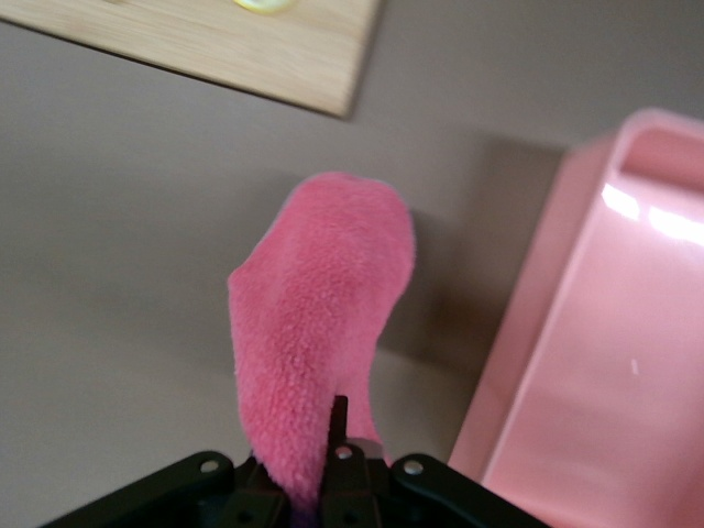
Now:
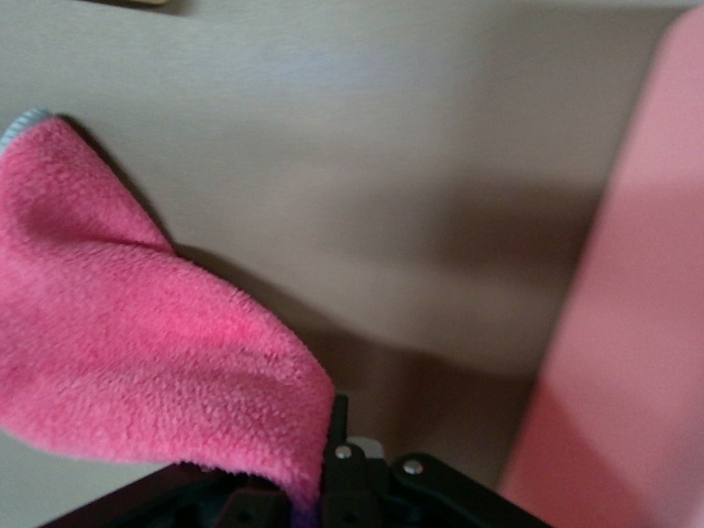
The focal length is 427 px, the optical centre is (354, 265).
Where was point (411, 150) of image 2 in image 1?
[448, 194]
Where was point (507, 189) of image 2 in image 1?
[493, 218]
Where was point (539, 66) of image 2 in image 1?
[510, 163]
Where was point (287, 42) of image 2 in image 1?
[396, 138]
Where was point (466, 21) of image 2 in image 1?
[479, 140]
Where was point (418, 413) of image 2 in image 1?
[436, 337]
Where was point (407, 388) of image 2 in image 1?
[432, 322]
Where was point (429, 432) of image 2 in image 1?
[441, 350]
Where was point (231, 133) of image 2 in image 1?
[361, 176]
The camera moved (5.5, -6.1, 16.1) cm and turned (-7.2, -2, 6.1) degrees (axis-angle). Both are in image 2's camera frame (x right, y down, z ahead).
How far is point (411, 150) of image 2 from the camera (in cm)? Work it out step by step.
Match in image 1: (448, 194)
Lens distortion: small
Corrected for the turn = (448, 194) rotated by (7.2, 2, -6.1) degrees = (456, 126)
Disparity in x = 456 - 411 = 45 px
Pixels from centre = 456 - 354 = 102 px
Depth = (focal length · move right - pixels from centre · move ahead) / disparity = (427 · 5.5 - 102 · 16.1) / 45 = (2348.5 - 1642.2) / 45 = 706.3 / 45 = 15.7 cm
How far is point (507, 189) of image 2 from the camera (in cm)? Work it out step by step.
Match in image 1: (493, 218)
Lens distortion: small
Corrected for the turn = (493, 218) rotated by (7.2, 2, -6.1) degrees = (504, 146)
Disparity in y = 146 - 189 = -43 px
Pixels from centre = 146 - 265 = -119 px
Depth = (focal length · move down - pixels from centre · move ahead) / disparity = (427 · (-6.1) - (-119) · 16.1) / (-43) = (-2604.7 - (-1915.9)) / (-43) = -688.8 / (-43) = 16.0 cm
